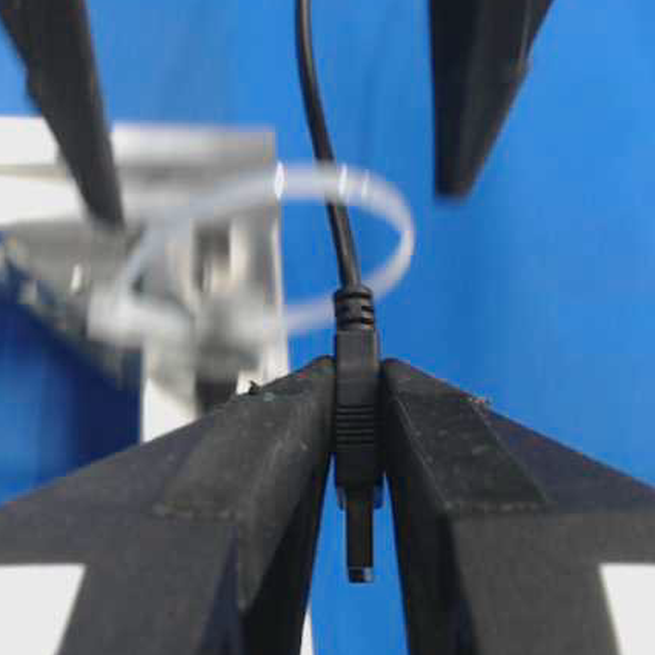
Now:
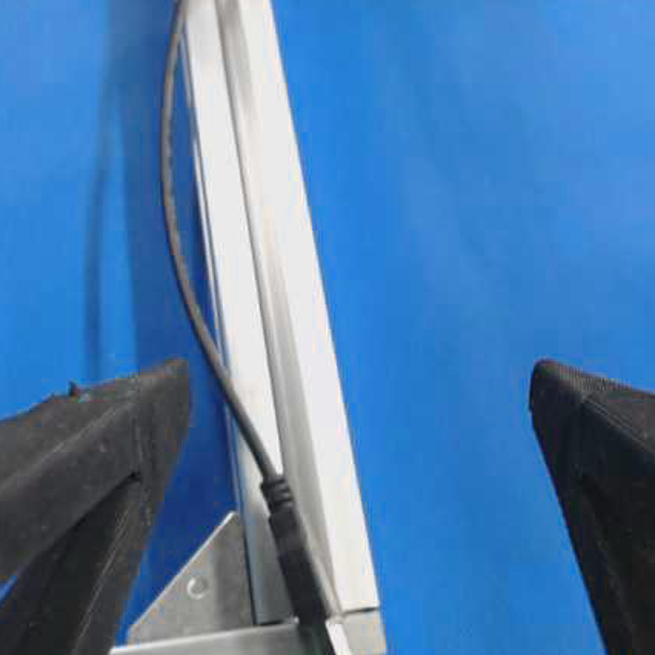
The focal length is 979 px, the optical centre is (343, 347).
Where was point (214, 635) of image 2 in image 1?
out of view
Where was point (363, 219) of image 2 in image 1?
out of view
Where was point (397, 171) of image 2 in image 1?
out of view
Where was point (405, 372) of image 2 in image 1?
out of view
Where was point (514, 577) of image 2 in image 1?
out of view
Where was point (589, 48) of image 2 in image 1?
out of view
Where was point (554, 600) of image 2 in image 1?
out of view
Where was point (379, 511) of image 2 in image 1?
out of view
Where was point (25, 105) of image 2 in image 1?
out of view
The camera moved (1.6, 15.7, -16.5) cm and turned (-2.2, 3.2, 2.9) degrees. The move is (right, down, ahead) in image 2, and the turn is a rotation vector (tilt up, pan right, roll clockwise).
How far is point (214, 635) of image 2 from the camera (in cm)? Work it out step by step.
Same point in image 1: out of view, so can't triangulate
Depth by eye ≈ 22.2 cm
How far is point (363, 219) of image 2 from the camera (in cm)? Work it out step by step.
Same point in image 1: out of view, so can't triangulate
Depth by eye ≈ 33.4 cm
